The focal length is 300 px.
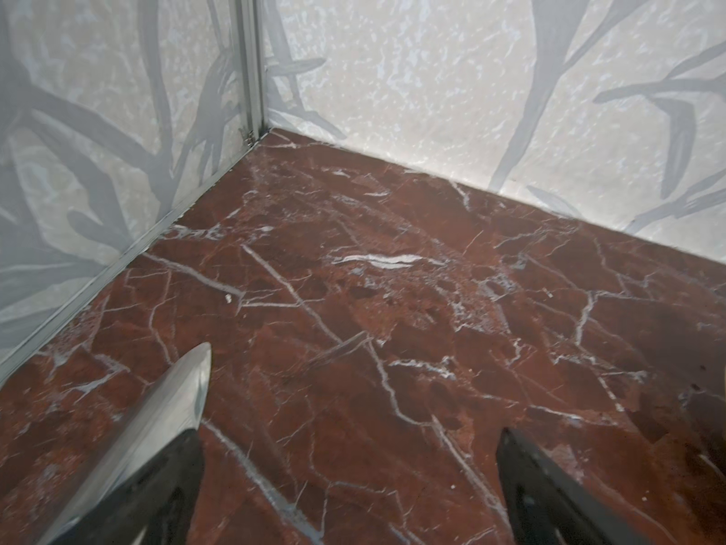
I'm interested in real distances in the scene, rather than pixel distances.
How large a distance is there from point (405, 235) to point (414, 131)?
18.8cm

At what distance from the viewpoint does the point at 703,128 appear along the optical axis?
0.378 metres

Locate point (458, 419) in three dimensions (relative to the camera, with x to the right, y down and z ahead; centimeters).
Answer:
(7.2, 10.4, 23.5)

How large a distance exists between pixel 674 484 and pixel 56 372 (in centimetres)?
44.9

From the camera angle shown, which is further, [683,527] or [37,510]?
[683,527]

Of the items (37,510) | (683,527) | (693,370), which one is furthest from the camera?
(693,370)

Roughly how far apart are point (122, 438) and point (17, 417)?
0.240 ft

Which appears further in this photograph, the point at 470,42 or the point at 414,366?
the point at 470,42

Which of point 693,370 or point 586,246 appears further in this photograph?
point 586,246

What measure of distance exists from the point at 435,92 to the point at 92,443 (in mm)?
484

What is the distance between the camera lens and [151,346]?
0.742 feet

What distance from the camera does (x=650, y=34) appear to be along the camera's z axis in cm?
33.6

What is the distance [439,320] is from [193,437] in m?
0.235

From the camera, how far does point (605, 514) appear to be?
63mm

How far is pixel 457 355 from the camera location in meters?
0.270

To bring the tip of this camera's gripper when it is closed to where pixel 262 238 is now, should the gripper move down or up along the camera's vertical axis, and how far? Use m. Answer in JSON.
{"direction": "up", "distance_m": 0.084}

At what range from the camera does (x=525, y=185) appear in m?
0.469

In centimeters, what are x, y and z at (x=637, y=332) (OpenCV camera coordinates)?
(28.0, 5.7, 32.5)

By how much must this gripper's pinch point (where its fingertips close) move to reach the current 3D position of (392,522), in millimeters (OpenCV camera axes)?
(23, 92, 94)

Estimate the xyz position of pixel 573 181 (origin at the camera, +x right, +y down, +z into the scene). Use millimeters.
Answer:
(300, -121, 450)

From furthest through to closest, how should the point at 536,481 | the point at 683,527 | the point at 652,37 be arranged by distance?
the point at 652,37, the point at 683,527, the point at 536,481

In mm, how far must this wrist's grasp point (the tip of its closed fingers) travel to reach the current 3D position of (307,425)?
133

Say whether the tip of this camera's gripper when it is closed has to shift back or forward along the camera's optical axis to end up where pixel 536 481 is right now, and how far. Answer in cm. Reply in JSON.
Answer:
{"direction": "back", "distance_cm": 1.8}

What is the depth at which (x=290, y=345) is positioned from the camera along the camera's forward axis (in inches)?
9.74

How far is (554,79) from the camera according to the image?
0.381 metres

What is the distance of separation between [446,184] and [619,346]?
0.262m

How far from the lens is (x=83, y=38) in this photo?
0.240 metres
